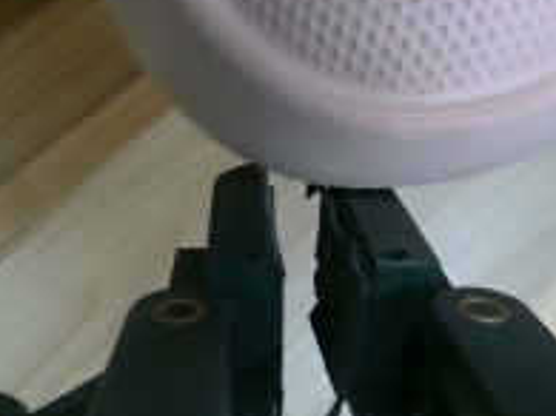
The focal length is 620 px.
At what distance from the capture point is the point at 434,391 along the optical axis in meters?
0.09

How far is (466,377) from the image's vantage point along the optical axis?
7.1cm

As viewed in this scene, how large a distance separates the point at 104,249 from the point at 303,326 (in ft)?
0.33

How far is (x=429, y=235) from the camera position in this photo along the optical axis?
313 millimetres

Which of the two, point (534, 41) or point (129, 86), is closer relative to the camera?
point (534, 41)

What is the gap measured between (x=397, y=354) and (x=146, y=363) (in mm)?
39

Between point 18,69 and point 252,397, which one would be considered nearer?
point 252,397

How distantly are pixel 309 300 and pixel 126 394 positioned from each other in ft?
0.78

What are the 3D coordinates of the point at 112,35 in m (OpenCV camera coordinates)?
(-0.079, -0.082, 0.293)

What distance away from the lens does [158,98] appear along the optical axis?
0.954 ft

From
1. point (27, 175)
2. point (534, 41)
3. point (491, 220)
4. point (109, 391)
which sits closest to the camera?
point (109, 391)

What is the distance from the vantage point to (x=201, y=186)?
0.972ft

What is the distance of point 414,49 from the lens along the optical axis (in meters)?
0.09

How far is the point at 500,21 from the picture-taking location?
10.6cm

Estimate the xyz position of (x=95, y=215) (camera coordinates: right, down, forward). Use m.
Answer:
(-0.085, 0.003, 0.286)

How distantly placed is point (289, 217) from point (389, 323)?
0.21 meters

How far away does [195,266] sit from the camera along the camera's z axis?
0.336 ft

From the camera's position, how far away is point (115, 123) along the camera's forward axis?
0.29 metres

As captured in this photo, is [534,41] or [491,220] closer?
[534,41]

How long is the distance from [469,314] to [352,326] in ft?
0.06

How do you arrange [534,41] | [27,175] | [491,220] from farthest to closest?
[491,220], [27,175], [534,41]

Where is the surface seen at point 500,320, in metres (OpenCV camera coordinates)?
(0.028, 0.014, 0.079)
